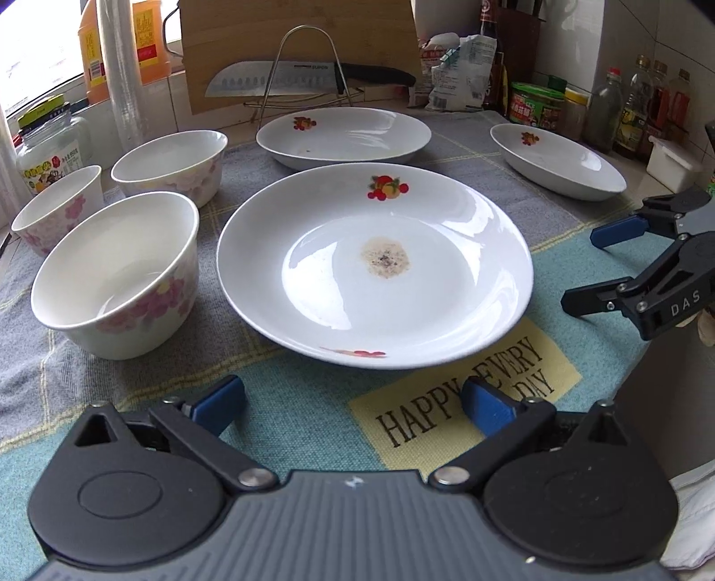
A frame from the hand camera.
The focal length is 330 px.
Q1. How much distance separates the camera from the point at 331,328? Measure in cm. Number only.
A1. 16.6

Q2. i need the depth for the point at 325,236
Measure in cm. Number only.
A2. 21.8

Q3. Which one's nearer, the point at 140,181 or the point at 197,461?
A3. point at 197,461

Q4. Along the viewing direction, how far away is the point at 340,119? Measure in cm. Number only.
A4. 36.5

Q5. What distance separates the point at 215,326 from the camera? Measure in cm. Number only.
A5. 17.1

